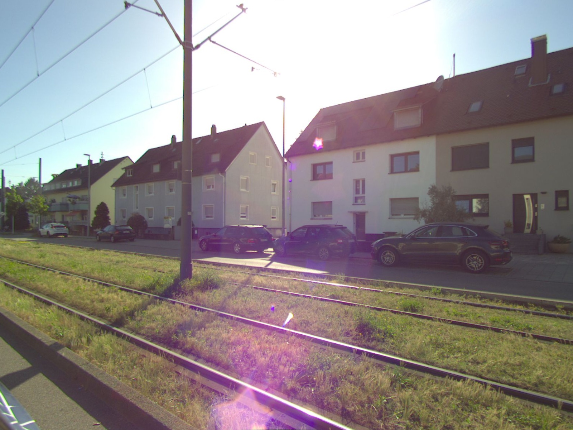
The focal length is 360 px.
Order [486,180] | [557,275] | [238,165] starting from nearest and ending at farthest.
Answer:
[557,275] < [486,180] < [238,165]

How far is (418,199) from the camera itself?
22196mm

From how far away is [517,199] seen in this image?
1890cm

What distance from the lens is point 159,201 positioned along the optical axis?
4049 cm

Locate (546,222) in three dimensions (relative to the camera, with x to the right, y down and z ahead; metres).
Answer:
(12.88, 0.36, 17.87)

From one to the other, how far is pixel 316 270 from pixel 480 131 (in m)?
14.1

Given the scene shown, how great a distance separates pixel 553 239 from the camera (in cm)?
1768

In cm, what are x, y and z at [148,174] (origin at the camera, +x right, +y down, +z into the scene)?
(-1698, -479, 4366)

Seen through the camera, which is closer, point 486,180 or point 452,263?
point 452,263

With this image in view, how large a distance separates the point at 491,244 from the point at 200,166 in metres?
30.6

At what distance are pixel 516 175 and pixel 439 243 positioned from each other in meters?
10.1

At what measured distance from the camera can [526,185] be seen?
18.4m

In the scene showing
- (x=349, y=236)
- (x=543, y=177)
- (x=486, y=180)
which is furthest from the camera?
(x=486, y=180)

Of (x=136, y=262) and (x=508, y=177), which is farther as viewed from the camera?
(x=508, y=177)

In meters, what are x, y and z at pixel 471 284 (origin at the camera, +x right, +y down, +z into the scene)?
(4.73, 1.72, 9.21)

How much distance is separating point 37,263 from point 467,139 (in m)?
21.4

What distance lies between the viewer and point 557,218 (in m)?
17.6

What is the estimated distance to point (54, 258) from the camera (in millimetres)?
14350

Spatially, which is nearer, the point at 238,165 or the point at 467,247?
the point at 467,247

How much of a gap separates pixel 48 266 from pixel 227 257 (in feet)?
25.4

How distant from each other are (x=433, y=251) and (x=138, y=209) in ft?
128

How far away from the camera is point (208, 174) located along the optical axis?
113ft

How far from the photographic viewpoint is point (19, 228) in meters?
61.0
